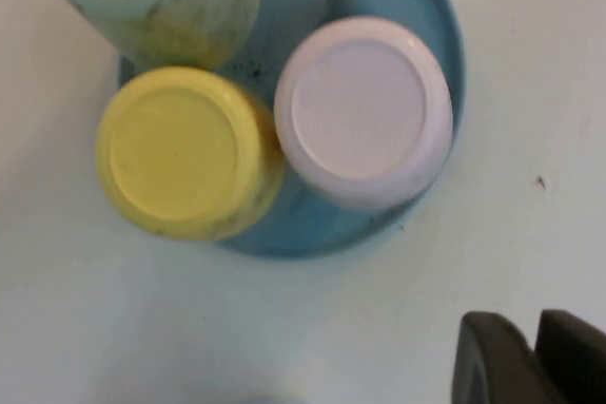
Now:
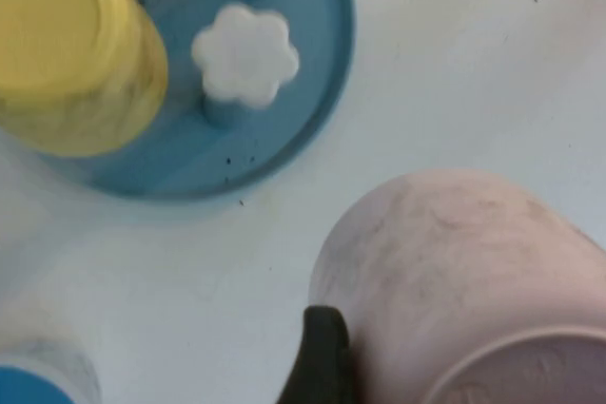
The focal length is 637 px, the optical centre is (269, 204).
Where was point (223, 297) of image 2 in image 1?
[413, 322]
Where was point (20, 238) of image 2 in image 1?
[218, 315]
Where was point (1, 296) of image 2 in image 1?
[217, 369]
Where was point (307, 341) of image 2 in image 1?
on the gripper
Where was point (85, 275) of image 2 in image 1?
[281, 333]
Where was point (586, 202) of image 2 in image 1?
out of view
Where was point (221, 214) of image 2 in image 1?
[386, 244]
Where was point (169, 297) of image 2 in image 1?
[361, 335]
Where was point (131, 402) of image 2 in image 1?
out of view
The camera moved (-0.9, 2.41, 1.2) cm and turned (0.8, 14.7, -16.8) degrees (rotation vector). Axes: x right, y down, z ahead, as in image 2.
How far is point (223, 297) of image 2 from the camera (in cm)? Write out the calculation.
In image 1: (413, 322)
Lens distortion: small
With the camera's turn undone = (413, 322) rotated by (-0.8, -14.7, 16.8) degrees = (209, 341)
Parallax in y = 341 - 297 = 44 px
Pixels from centre = 341 - 204 = 137 px
Depth = (focal length × move down - pixels from centre × move ahead) / parallax = (637 × 2.41 - 137 × 1.2) / 44 = (1535.17 - 164.4) / 44 = 1370.77 / 44 = 31.2 cm
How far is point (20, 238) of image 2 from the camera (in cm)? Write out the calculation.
In image 1: (218, 315)
Lens distortion: small
With the camera's turn undone = (218, 315) rotated by (-0.8, -14.7, 16.8) degrees = (14, 286)
Parallax in y = 286 - 238 = 48 px
Pixels from centre = 286 - 204 = 82 px
Depth = (focal length × move down - pixels from centre × move ahead) / parallax = (637 × 2.41 - 82 × 1.2) / 48 = (1535.17 - 98.4) / 48 = 1436.77 / 48 = 29.9 cm
